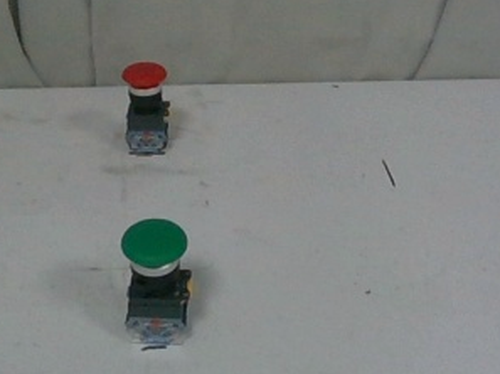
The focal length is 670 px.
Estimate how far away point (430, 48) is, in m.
0.68
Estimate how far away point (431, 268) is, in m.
0.47
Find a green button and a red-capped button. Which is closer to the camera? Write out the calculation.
Green button: at (155, 241), depth: about 38.9 cm
Red-capped button: at (143, 76), depth: about 57.2 cm
Compare the depths: 38.9 < 57.2
Closer to the camera: green button
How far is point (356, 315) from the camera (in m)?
0.44
